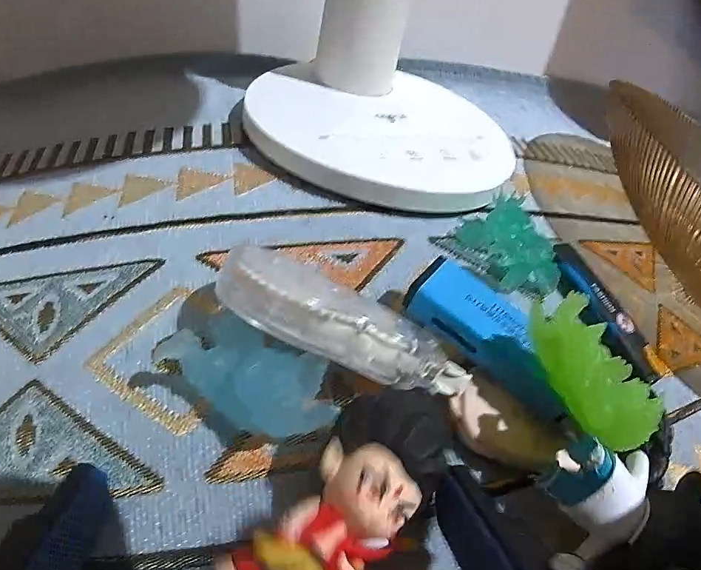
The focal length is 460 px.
Depth of pixel (x=374, y=4) from the viewer in cm? No need to be exact. Write numbers in words.
=> twenty-two centimetres
Is pixel (x=324, y=360) more in the foreground than pixel (x=312, y=29)? Yes or no?
=> yes
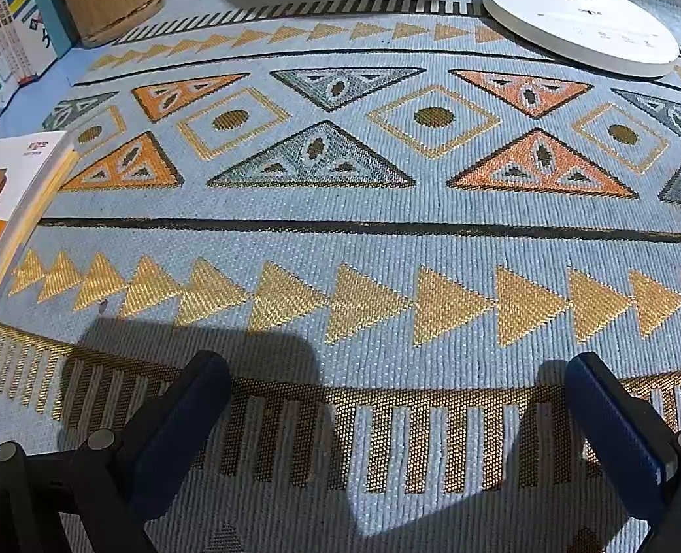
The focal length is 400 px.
Depth of pixel (x=349, y=72) from the viewer in cm? No need to be exact. Write numbers in words.
=> twenty centimetres
Is pixel (x=444, y=444) more in the foreground than pixel (x=405, y=323)? Yes or no?
=> yes
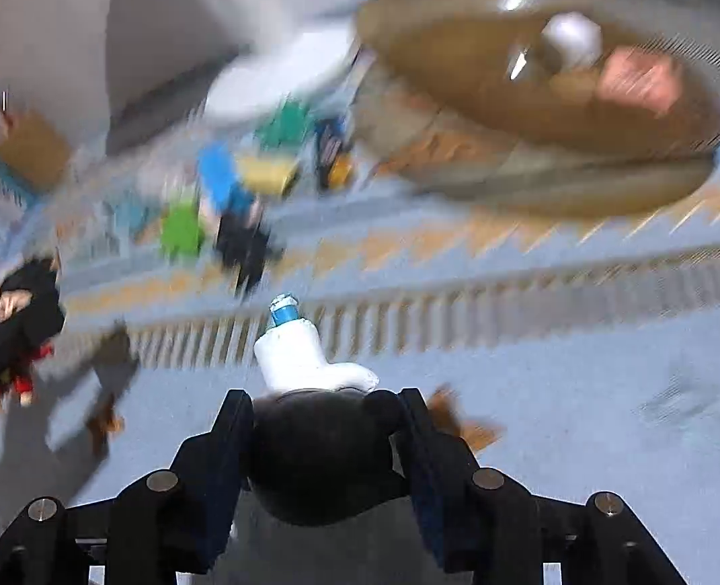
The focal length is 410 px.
Depth of pixel (x=311, y=29) from the viewer in cm? No need to be exact. Write numbers in words.
=> thirty-six centimetres
Is pixel (x=298, y=129) more in the foreground than pixel (x=134, y=32)? Yes or no?
=> yes
